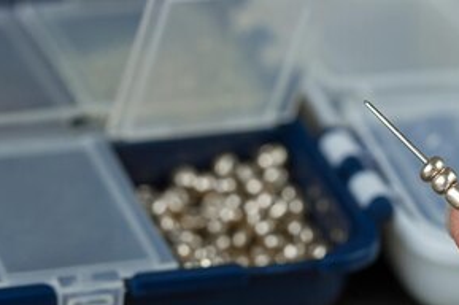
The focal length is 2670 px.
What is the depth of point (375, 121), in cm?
61.2
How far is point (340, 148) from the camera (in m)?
0.596
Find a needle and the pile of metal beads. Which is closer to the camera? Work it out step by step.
Needle: pixel (426, 159), depth ≈ 47.2 cm
Pile of metal beads: pixel (235, 213), depth ≈ 59.1 cm
Compare the depths: 47.2 < 59.1
Answer: needle
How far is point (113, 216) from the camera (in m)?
0.572
